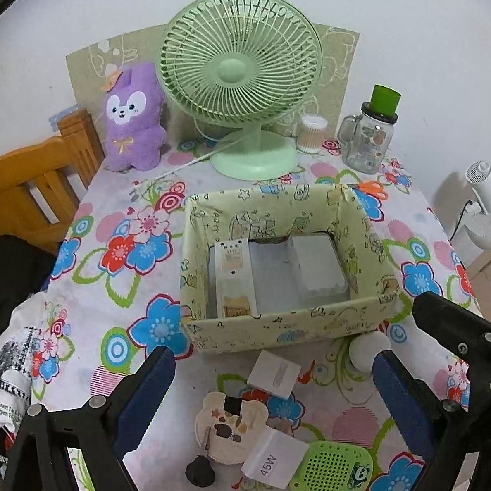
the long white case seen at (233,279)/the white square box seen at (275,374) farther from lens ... the long white case
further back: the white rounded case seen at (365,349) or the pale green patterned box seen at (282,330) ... the white rounded case
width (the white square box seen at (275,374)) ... 4.6 centimeters
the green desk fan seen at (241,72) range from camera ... 22.4 centimeters
